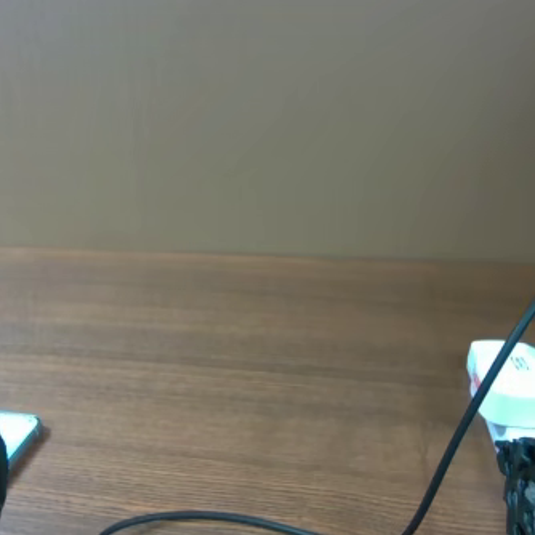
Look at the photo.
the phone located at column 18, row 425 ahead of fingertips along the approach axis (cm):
20.9
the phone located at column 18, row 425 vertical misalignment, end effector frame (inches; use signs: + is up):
-6.9
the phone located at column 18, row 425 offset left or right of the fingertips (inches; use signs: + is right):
-6.6
